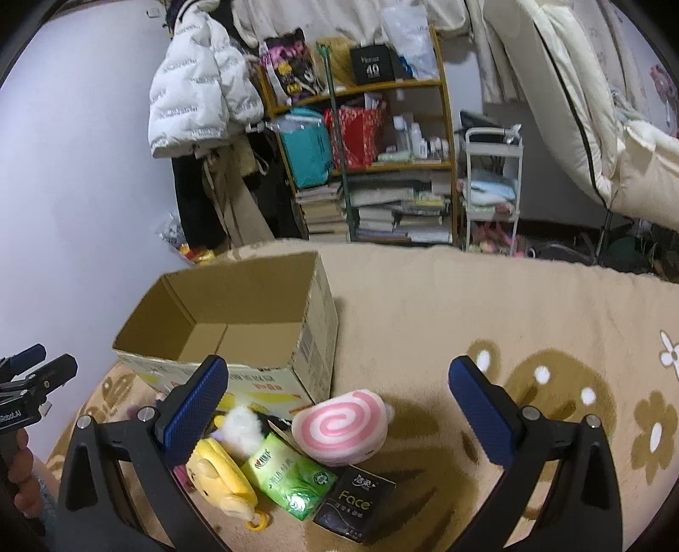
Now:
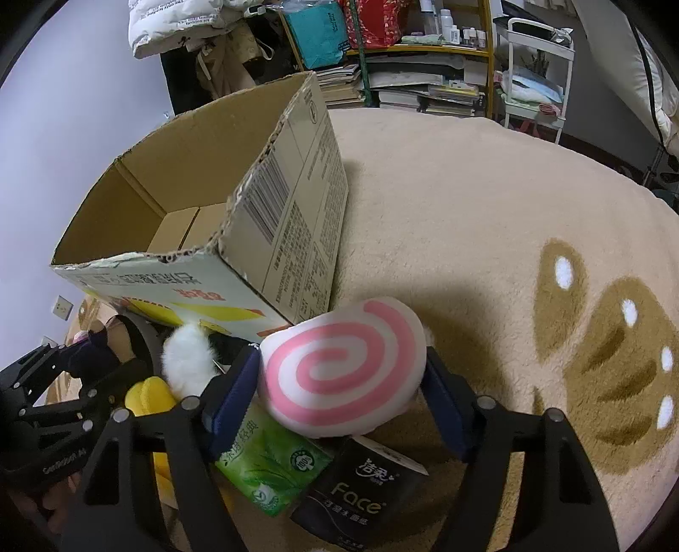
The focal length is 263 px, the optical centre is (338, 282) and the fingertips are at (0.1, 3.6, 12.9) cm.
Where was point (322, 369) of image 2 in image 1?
[333, 425]
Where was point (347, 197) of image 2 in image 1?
[337, 327]
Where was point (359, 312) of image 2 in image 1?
[350, 397]
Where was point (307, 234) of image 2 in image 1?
[319, 356]
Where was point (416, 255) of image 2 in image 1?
[383, 364]
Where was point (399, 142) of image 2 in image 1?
[374, 280]
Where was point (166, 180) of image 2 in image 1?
[203, 301]
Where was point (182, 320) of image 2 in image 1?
[236, 403]
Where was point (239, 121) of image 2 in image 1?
[271, 279]
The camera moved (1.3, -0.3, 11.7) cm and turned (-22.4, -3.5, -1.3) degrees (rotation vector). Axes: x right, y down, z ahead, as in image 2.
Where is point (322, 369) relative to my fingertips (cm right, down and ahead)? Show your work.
In image 1: (333, 425)
Lens distortion: too large to triangulate
Estimated depth ≈ 10.1 cm
Right of the camera ≈ -0.6 cm
Down from the camera ≈ 3.5 cm
From the fingertips = (right, down, depth) − fingertips = (-0.6, 3.5, 10.1) − (0.1, 3.6, 12.9) = (-0.7, -0.1, -2.8) cm
Between the fingers? maybe
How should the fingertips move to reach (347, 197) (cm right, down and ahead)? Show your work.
In image 1: (337, 327)
Lens distortion: too large to triangulate
Estimated depth ≈ 21.5 cm
Right of the camera ≈ 0.8 cm
Down from the camera ≈ -7.2 cm
From the fingertips = (right, down, depth) − fingertips = (0.8, -7.2, 21.5) − (0.1, 3.6, 12.9) = (0.7, -10.8, 8.6) cm
Between the fingers? no
